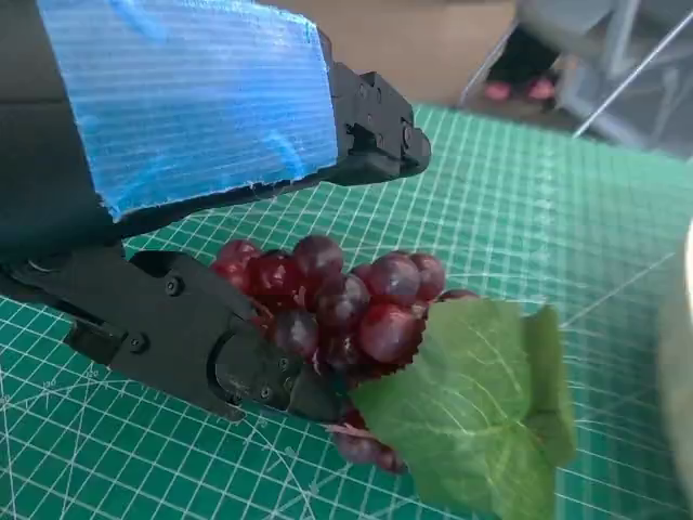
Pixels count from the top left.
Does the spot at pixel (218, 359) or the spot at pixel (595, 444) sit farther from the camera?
spot at pixel (595, 444)
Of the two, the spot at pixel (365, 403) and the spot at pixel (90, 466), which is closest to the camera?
spot at pixel (365, 403)
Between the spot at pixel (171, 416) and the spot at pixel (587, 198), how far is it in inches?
11.5
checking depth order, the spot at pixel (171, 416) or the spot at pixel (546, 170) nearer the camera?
spot at pixel (171, 416)
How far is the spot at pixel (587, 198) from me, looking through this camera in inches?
11.7
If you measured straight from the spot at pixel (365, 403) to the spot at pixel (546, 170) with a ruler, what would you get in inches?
10.4
